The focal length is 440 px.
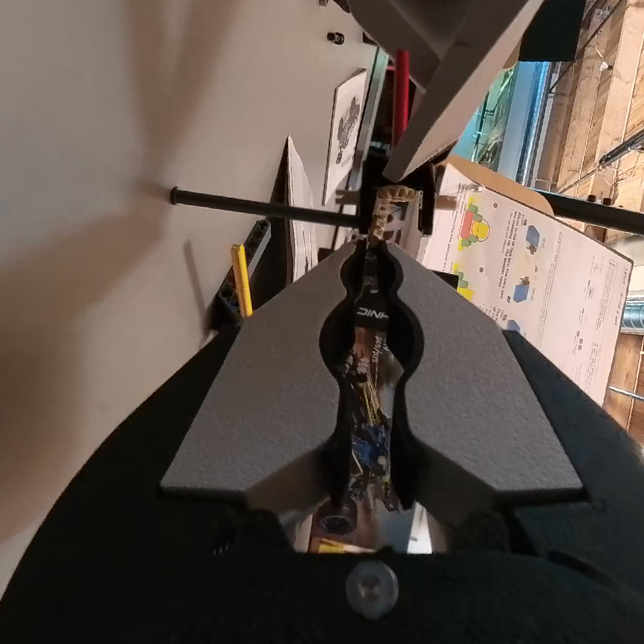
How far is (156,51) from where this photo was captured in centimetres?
11.4

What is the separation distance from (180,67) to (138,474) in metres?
0.112

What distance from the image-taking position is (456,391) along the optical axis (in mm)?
79

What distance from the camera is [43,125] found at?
3.48 inches

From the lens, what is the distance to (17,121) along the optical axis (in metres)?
0.083

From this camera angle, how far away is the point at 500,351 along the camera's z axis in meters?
0.085

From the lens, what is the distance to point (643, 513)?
59 mm

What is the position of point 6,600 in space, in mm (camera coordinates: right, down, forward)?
(-36, 32, 60)

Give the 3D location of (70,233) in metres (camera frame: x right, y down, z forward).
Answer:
(-0.055, -0.021, 0.103)

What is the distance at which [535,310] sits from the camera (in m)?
0.576

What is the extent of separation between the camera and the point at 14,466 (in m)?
0.109

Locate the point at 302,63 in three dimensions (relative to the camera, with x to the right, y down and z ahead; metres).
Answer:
(-0.009, -0.147, 0.237)

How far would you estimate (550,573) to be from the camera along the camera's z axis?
5.1 cm
